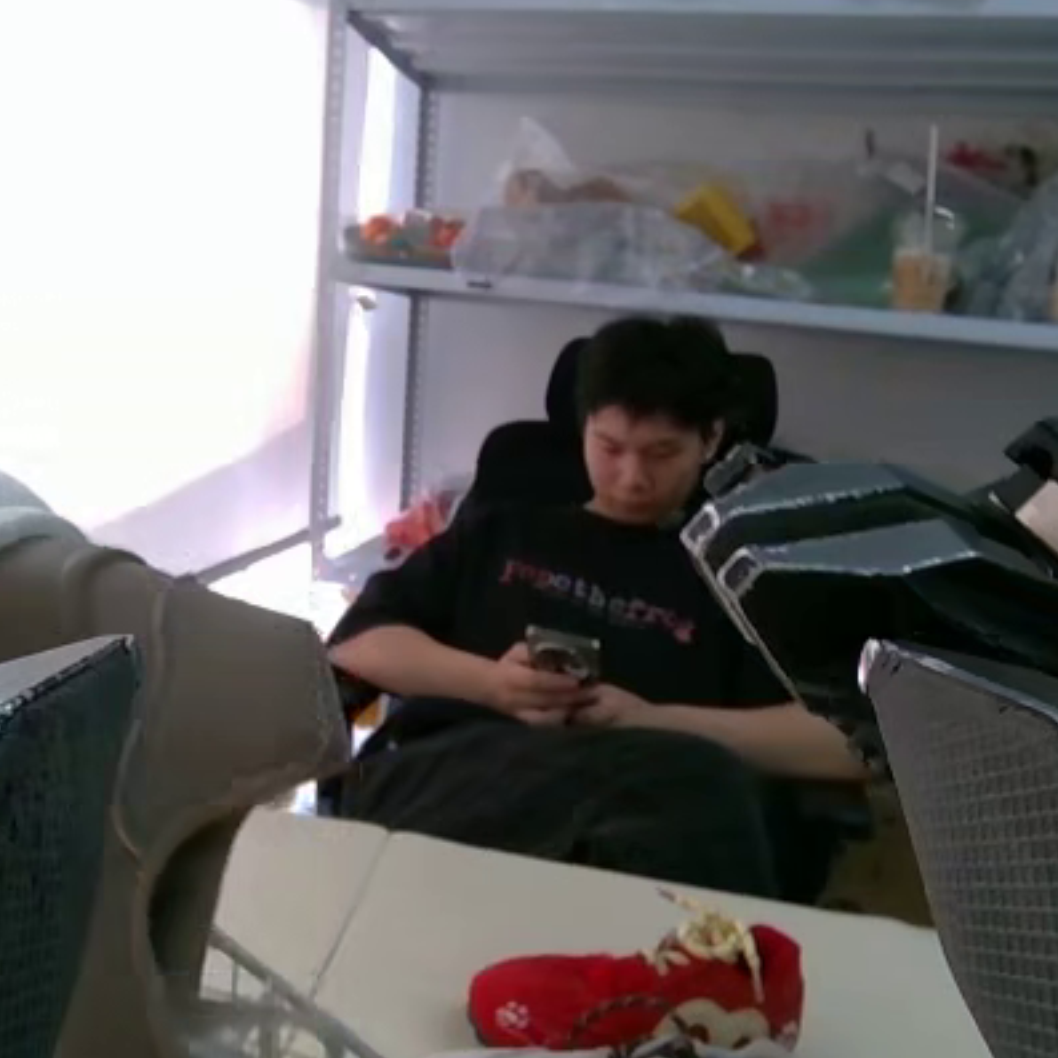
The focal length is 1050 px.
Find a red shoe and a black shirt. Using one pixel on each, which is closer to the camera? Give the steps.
Red shoe: pixel (726, 984), depth ≈ 49.5 cm
Black shirt: pixel (505, 571), depth ≈ 129.7 cm
Compare the depths: 49.5 < 129.7
Answer: red shoe
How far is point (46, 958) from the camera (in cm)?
7.8
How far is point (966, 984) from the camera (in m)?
0.086
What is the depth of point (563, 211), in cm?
144.9
